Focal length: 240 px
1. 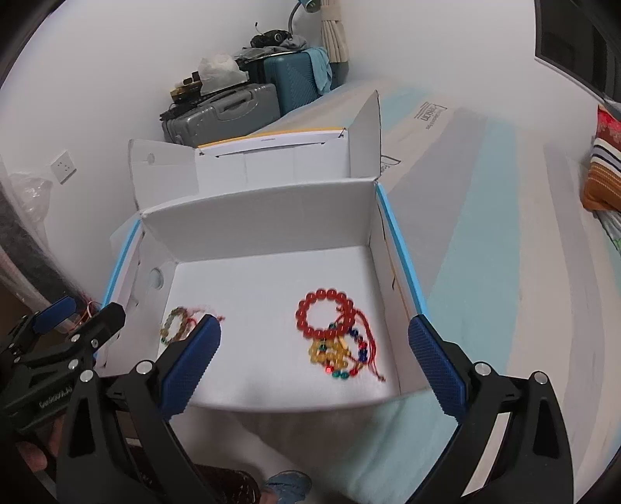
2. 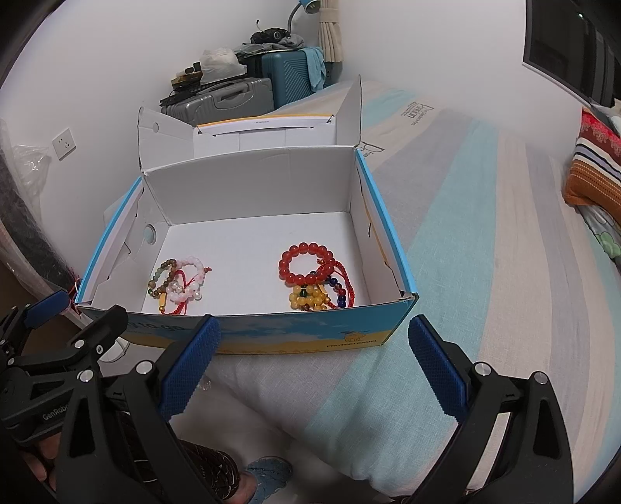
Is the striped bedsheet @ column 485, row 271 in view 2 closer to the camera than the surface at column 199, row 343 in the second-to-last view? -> No.
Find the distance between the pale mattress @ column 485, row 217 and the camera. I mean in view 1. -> 39.6 centimetres.
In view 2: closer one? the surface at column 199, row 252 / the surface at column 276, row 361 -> The surface at column 276, row 361.
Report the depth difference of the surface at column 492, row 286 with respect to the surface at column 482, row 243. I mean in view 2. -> -6.1 centimetres.
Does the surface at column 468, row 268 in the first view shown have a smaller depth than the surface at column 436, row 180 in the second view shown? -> Yes.
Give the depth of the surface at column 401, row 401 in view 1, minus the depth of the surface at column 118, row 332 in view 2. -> 11.3 centimetres.
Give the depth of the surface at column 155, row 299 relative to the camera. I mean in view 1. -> 29.2 centimetres.
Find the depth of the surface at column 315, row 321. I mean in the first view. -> 28.8 centimetres.
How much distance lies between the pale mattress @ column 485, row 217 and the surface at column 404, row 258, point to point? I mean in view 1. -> 33.8 centimetres.
